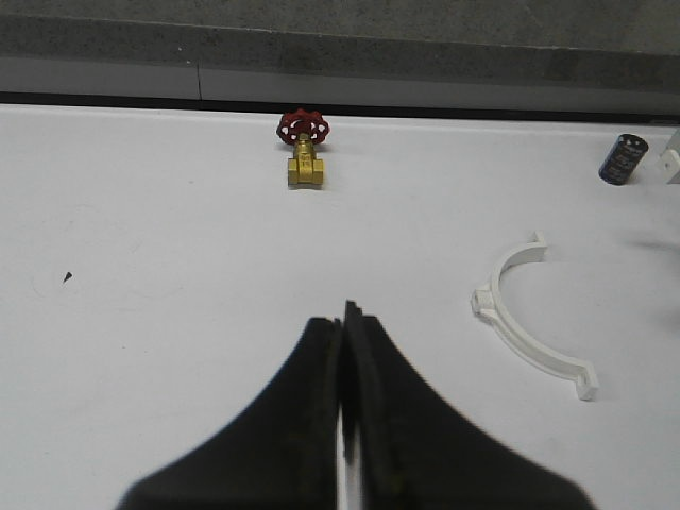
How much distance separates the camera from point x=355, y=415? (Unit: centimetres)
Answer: 9.4 cm.
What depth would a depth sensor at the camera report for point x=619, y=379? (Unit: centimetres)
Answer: 38.6 cm.
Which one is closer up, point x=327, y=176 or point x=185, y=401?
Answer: Point x=185, y=401.
